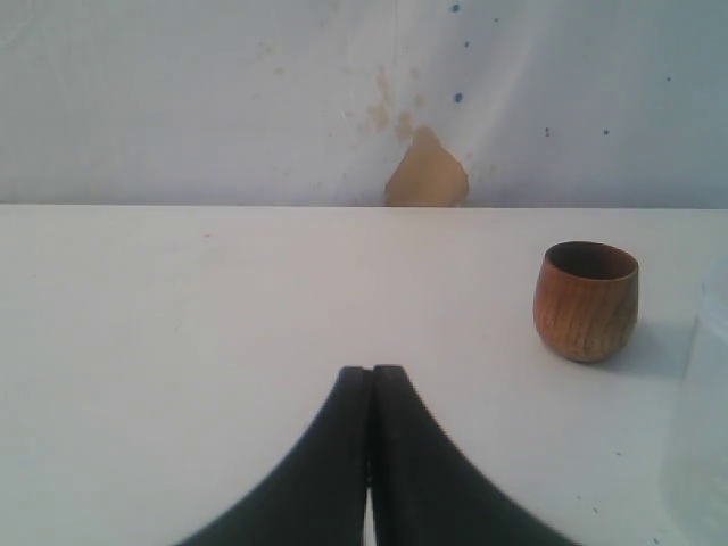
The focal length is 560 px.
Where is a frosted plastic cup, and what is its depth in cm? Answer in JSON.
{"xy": [700, 445], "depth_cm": 24.6}
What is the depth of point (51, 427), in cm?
34.1
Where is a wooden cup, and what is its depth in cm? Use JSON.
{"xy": [586, 300], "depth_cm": 34.9}
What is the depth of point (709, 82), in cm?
58.3
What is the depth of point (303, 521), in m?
0.064
